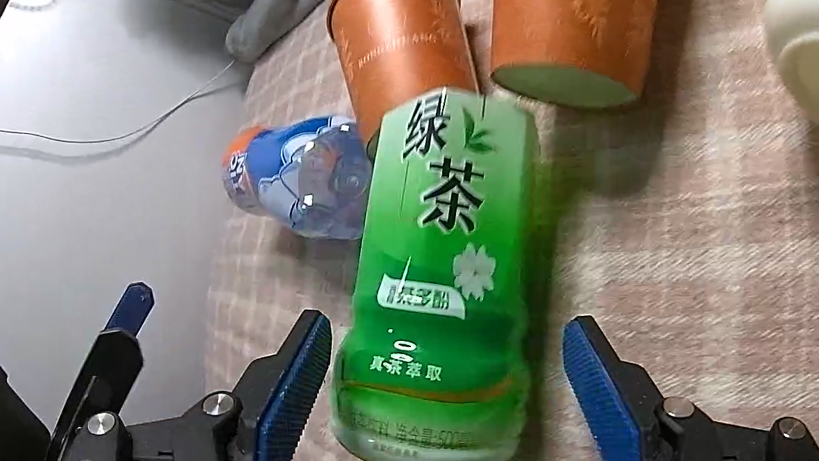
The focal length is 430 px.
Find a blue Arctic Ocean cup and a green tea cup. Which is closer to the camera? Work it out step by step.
Blue Arctic Ocean cup: at (294, 175), depth ≈ 18.1 cm
Green tea cup: at (446, 278), depth ≈ 11.1 cm
Compare the depths: 11.1 < 18.1
Answer: green tea cup
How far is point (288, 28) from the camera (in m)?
0.406
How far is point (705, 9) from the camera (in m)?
0.121
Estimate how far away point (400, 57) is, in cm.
15.6
